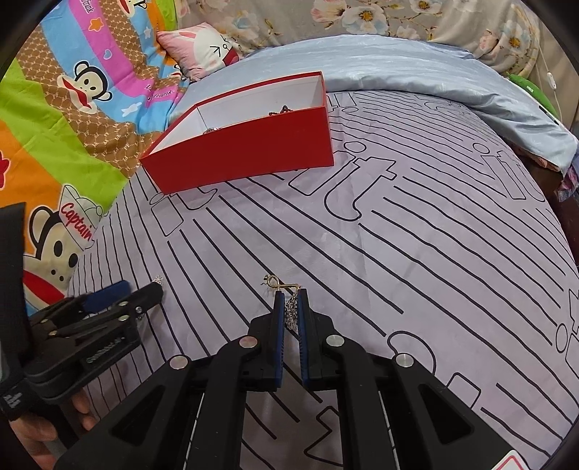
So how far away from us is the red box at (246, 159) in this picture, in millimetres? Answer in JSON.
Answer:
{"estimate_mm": 218}
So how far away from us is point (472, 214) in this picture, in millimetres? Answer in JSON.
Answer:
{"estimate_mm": 147}
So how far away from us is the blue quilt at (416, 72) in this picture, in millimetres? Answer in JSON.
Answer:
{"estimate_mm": 323}
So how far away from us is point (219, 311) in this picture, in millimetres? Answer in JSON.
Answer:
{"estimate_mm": 155}
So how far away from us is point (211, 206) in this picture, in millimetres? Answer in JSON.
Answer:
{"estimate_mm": 226}
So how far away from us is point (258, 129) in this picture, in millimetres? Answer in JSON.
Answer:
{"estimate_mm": 188}
